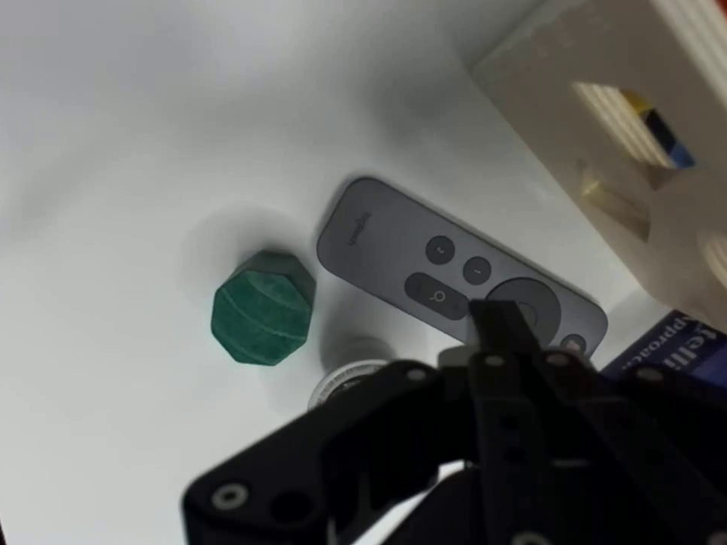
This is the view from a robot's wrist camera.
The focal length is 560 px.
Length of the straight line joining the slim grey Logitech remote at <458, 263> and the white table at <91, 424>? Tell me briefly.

Just about 0.188 metres.

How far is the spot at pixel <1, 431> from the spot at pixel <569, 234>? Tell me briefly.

Looks like 0.280 metres.

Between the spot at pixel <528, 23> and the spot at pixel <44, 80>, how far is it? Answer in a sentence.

My estimate is 0.193 metres.

